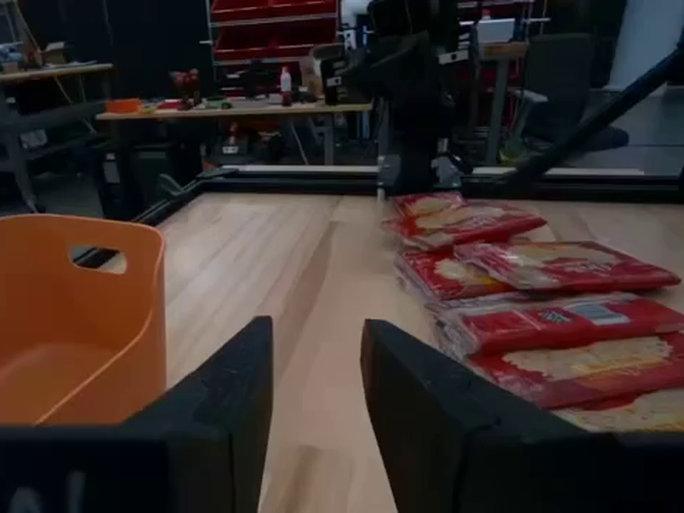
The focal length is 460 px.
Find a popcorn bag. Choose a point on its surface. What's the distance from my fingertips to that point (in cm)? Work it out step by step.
Where the fingertips would meet: pixel (325, 341), depth ≈ 11.0 cm
Popcorn bag: pixel (540, 265), depth ≈ 43.8 cm
Forward = object depth - fingertip depth = 43.8 - 11.0 = 32.8 cm
Right of the fingertips ≈ 23.7 cm
Down from the fingertips ≈ -1.4 cm
Total distance = √(forward² + right² + down²) = √(32.8² + 23.7² + (-1.4)²) = 40.5 cm
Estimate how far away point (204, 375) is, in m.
0.074
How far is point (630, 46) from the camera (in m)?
3.879
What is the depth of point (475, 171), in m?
0.781
